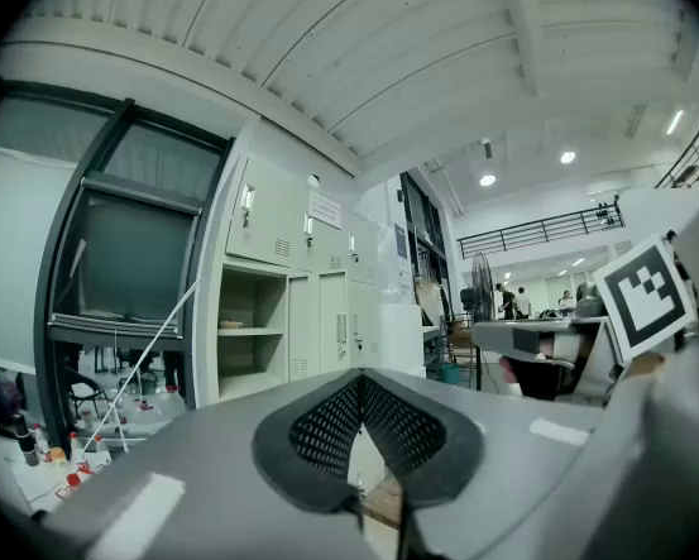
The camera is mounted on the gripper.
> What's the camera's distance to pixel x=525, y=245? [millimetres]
4215 mm.
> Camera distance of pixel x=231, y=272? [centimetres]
Maybe 68.5 cm.
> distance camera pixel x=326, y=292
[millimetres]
Approximately 664 mm.
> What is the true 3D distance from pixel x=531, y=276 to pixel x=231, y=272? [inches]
Roughly 257.4 in in a straight line.
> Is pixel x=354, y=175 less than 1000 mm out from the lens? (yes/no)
No
